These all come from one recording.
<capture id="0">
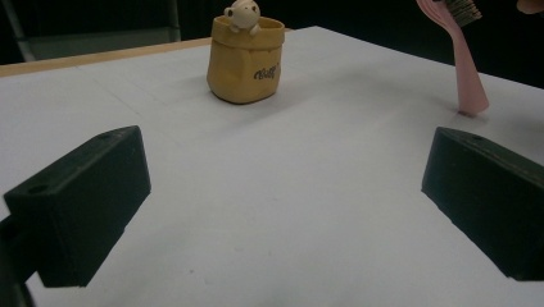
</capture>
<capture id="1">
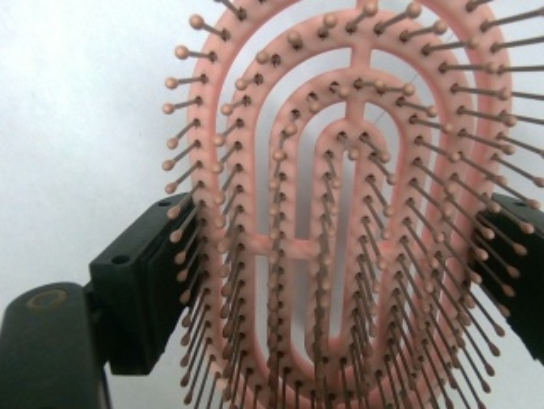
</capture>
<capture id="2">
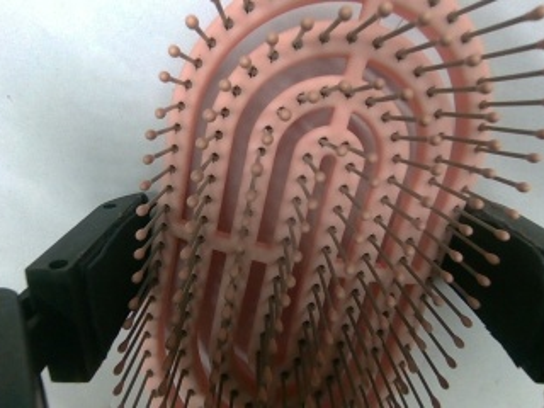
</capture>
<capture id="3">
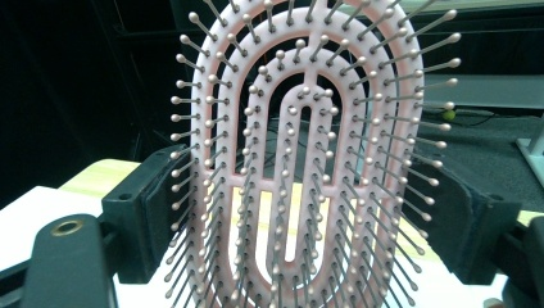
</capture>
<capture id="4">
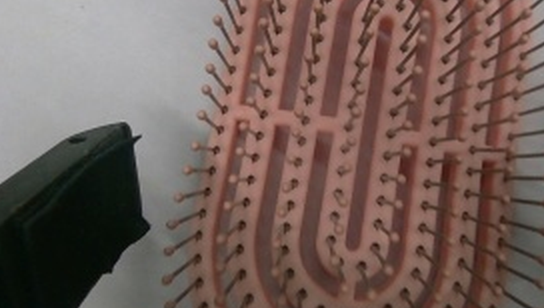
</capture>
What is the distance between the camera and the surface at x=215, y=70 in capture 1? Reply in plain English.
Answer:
Depth: 8.0 cm.
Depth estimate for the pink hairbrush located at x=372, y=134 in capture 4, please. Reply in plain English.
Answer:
Maybe 9.4 cm.
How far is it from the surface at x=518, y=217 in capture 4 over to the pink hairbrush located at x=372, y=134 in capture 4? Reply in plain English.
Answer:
Straight line: 4.4 cm.
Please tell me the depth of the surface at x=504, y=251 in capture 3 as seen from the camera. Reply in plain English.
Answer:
The camera is 6.6 cm from the surface at x=504, y=251 in capture 3.
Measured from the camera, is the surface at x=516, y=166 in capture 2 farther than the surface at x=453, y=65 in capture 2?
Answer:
yes
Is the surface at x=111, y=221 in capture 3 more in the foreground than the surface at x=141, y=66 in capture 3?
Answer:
yes
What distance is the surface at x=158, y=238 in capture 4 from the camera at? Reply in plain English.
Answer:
Estimated at 11.0 cm.
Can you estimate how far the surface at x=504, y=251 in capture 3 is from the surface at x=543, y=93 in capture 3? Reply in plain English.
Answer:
Estimated: 167.1 cm.
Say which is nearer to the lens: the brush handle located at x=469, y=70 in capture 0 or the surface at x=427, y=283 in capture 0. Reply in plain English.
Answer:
Pretty sure it's the surface at x=427, y=283 in capture 0.
